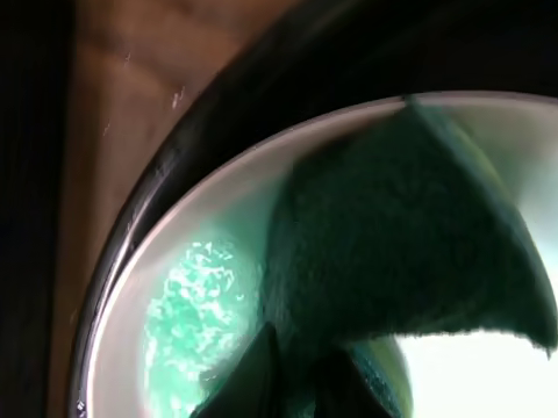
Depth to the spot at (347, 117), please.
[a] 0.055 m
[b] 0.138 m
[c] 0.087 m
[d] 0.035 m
[c]
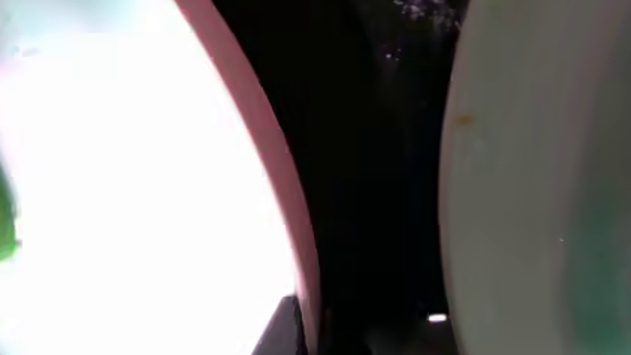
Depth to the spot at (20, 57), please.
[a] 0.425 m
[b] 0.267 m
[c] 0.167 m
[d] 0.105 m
[d]
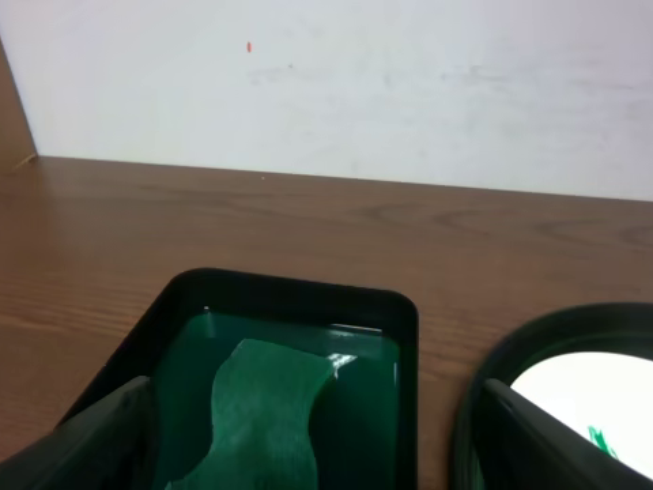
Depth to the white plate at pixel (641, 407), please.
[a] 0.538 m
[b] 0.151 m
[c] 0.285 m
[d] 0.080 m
[c]
